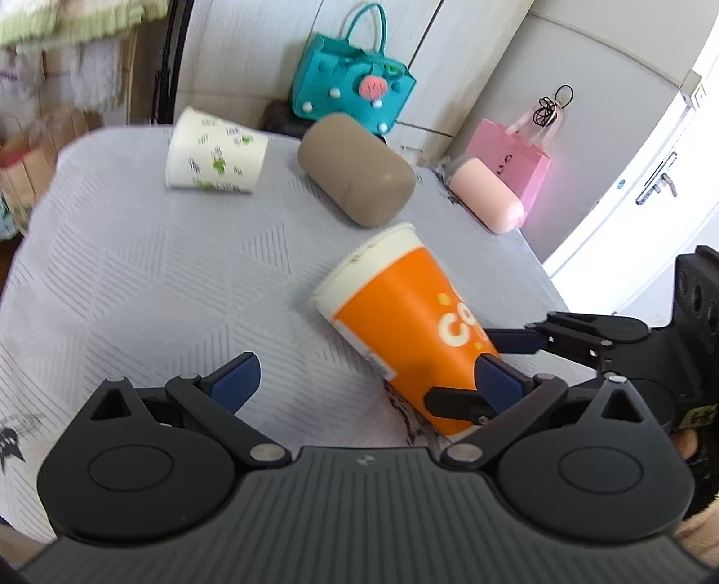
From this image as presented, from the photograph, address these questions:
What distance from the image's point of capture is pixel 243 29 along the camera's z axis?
68.1 centimetres

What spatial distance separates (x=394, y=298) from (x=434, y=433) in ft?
0.345

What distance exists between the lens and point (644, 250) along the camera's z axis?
3.253 feet

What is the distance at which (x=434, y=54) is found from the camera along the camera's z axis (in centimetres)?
93.2

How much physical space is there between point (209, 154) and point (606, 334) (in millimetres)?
321

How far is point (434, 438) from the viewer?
0.686ft

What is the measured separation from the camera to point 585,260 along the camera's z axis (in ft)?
3.107

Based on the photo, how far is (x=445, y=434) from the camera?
19.9 cm

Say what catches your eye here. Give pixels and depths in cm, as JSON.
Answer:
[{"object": "teal bag", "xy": [354, 90], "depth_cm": 76.4}, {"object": "tan tumbler", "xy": [359, 175], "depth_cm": 28.8}, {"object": "pink tumbler", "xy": [487, 197], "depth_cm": 42.0}, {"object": "cup", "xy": [404, 324], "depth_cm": 18.7}, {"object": "grey tablecloth", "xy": [157, 279], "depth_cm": 20.3}]

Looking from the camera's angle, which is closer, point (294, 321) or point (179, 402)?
point (179, 402)

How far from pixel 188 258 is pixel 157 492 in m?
0.212

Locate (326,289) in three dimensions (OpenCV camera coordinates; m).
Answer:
(-0.022, 0.008, 0.198)

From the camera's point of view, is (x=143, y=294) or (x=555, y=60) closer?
(x=143, y=294)

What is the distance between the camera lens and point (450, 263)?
0.347 m

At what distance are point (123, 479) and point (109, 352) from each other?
15.9 cm

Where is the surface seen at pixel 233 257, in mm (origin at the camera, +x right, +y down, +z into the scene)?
(-100, -15, 243)

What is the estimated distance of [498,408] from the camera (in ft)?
0.380

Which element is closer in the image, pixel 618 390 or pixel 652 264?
pixel 618 390
